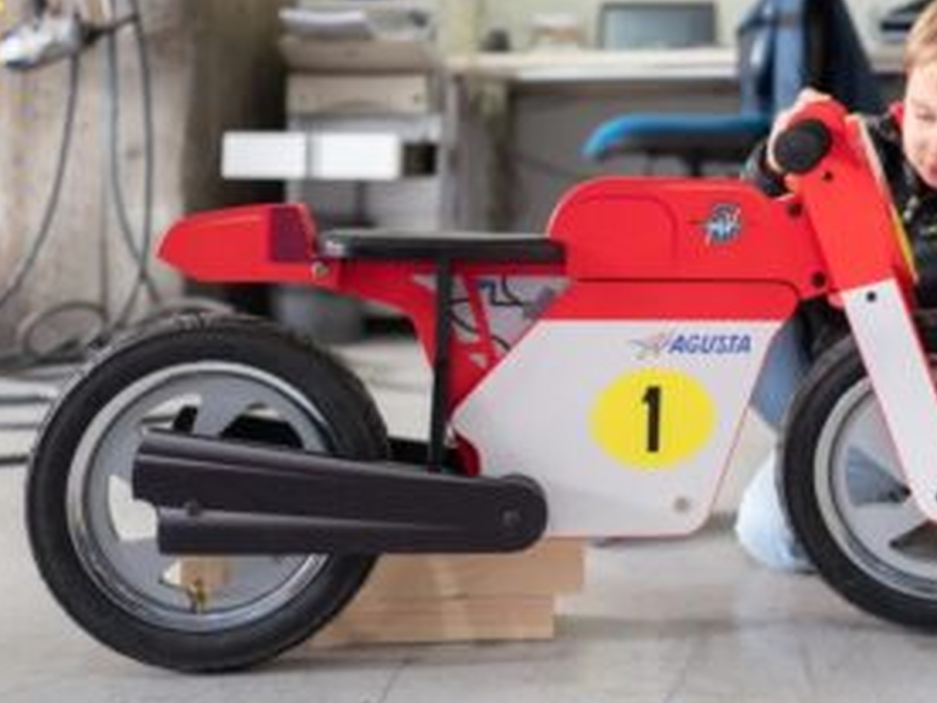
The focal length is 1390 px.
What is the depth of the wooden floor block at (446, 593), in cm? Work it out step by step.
Opposite edges: (309, 646), (584, 545)
Actual size ≈ 24.4 cm
Size in pixels = √((584 - 309)² + (646 - 545)²) = 293 px
Depth = focal length × actual size / size in pixels = 1390 × 24.4 / 293 = 115.8 cm
